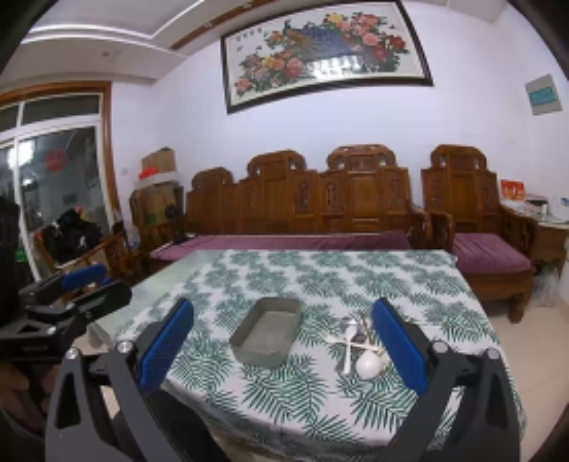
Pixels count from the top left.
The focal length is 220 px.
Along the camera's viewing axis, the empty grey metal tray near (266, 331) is 0.5 m out.
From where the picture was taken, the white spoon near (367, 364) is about 0.4 m away.
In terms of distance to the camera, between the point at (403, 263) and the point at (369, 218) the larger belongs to the point at (369, 218).
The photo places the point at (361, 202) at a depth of 1.5 m.
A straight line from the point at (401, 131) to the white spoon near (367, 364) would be 1.6 m long.
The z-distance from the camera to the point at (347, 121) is 1.5 m.
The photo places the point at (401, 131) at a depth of 1.3 m.
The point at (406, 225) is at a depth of 1.4 m.
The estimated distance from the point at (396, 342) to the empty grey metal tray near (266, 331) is 0.5 m.
